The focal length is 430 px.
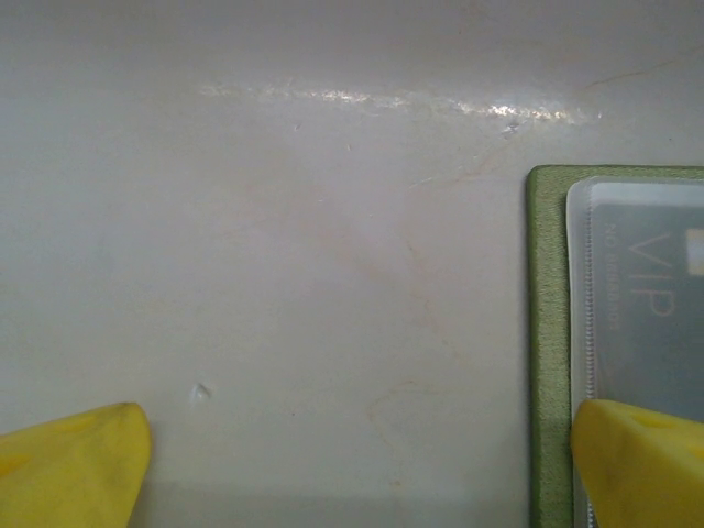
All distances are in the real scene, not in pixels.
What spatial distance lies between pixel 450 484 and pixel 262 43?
11.9cm

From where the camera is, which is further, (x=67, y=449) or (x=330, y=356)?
(x=330, y=356)

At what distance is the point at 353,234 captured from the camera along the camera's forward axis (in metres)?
0.107

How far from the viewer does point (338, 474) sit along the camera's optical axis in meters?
0.100

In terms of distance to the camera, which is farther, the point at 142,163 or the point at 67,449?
the point at 142,163

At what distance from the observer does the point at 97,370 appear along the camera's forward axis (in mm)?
101

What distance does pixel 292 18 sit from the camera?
4.47 inches

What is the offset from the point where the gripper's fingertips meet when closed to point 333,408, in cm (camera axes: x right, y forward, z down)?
(-0.6, 0.8, -0.1)

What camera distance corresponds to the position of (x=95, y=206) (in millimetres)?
105

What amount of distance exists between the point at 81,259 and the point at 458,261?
0.092 m

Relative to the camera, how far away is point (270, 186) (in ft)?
0.353

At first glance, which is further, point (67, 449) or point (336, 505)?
point (336, 505)

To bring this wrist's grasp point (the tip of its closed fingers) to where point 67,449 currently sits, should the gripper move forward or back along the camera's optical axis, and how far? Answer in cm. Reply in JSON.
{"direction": "back", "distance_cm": 2.2}

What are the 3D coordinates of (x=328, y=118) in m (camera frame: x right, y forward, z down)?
(-0.006, 0.110, -0.037)

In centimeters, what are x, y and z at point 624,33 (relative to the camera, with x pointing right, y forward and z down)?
(7.4, 11.7, -6.3)

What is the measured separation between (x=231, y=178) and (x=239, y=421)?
59mm

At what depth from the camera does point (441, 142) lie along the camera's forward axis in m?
0.111

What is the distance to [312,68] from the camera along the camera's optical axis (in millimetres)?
112

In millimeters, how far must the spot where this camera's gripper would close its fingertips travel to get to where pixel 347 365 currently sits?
15

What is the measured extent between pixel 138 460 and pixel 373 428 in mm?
52

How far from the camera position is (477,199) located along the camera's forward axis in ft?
0.359

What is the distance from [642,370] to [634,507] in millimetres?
36

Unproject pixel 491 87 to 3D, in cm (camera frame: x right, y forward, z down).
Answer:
(3.7, 11.3, -4.6)

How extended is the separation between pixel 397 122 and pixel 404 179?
0.015m

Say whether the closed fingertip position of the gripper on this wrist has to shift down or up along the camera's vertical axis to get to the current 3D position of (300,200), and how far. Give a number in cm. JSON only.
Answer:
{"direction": "up", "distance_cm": 5.0}
